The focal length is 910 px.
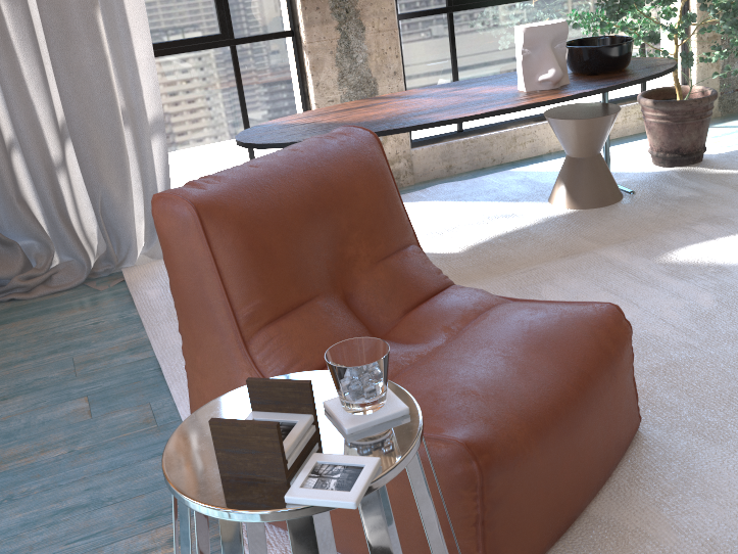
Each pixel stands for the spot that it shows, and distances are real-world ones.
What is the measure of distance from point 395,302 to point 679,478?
2.54ft

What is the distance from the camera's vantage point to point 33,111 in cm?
357

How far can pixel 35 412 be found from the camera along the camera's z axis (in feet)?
9.08

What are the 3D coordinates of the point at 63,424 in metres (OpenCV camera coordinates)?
(-0.87, 0.42, 2.67)

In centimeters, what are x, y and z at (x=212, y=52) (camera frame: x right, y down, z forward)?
(-70, -100, 409)

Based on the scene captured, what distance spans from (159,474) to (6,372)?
3.21 feet

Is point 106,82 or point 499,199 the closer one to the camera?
point 106,82

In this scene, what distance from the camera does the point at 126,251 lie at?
3.82 meters

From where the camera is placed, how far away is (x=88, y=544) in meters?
2.12

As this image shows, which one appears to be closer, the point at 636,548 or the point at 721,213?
the point at 636,548

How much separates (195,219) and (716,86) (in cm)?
401

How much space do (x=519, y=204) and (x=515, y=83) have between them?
54 cm

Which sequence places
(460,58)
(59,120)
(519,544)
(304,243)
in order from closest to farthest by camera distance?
(519,544) → (304,243) → (59,120) → (460,58)

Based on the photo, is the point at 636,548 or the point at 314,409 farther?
the point at 636,548

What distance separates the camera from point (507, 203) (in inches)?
159

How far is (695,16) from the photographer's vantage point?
393 cm

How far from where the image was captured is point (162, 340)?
3.11m

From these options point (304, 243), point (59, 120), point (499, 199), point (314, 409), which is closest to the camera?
point (314, 409)

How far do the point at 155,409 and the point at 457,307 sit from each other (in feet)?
3.35

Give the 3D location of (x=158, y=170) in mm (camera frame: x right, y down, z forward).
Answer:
(-882, -450, 3869)

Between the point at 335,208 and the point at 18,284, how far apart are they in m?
2.01

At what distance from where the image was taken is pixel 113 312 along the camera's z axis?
344 centimetres

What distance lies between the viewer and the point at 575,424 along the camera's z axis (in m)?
1.87
